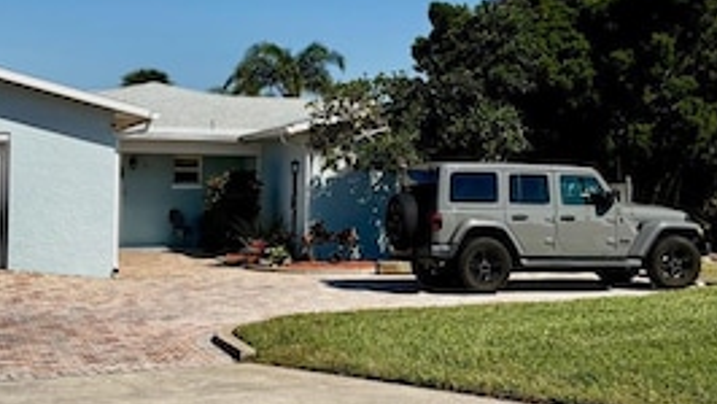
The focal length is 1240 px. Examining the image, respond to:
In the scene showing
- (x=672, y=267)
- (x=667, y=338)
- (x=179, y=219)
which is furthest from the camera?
(x=179, y=219)

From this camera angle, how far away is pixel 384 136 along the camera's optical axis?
74.3 feet

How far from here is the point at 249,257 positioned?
22.6m

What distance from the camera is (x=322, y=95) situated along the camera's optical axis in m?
23.6

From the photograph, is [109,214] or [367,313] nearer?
[367,313]

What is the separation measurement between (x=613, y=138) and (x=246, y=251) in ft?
23.7

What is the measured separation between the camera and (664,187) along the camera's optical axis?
79.7ft

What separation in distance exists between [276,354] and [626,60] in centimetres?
1396

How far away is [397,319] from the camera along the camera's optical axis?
42.6 ft

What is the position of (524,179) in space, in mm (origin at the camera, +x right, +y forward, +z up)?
(2337, 17451, 326)

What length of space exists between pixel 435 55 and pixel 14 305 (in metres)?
10.9

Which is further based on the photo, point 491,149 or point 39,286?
point 491,149

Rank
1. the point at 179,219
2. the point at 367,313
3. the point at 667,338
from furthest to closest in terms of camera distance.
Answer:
1. the point at 179,219
2. the point at 367,313
3. the point at 667,338

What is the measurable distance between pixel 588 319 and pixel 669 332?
3.87ft

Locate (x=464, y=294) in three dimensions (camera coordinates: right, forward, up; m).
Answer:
(1.46, 17.02, -1.27)

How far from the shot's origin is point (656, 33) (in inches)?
907

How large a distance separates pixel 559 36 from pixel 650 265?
24.4 feet

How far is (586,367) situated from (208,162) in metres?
18.0

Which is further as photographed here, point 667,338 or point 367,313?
point 367,313

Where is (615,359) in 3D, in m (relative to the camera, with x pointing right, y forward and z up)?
(2.11, 10.19, -1.29)

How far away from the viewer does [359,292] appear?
17577 mm

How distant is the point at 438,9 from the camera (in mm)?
24075

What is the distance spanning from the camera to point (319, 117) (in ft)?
76.0
